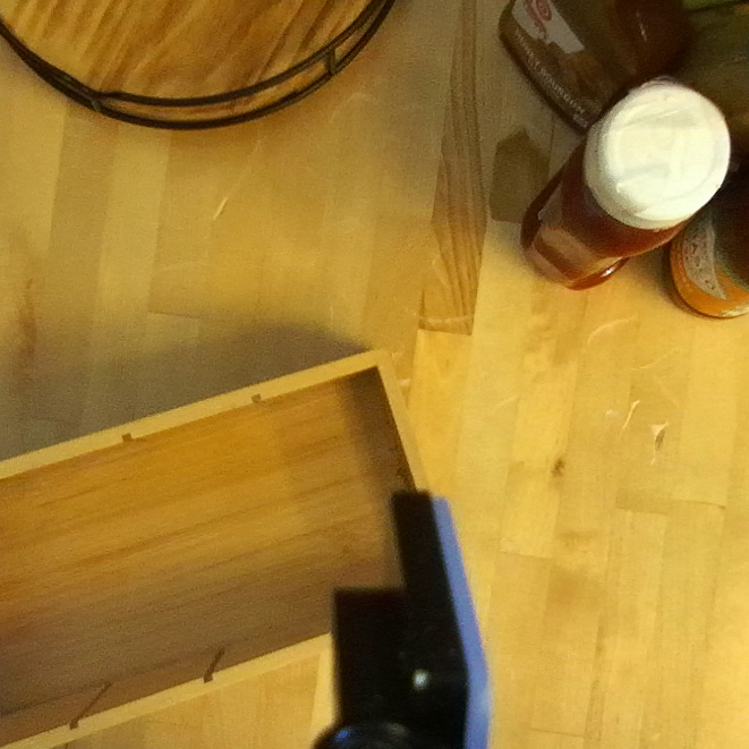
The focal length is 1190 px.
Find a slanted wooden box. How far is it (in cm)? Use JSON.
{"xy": [100, 573], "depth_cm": 61.4}
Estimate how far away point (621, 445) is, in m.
0.612
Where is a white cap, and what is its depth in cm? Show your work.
Position in the image: (658, 139)
Opposite edges: (602, 207), (714, 104)
Size in pixels = √((714 - 602)² + (207 - 104)²) = 152 px
Actual size ≈ 5.9 cm
Depth = focal length × actual size / size in pixels = 1190 × 5.9 / 152 = 46.2 cm
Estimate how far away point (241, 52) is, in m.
0.597
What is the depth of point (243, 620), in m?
0.611
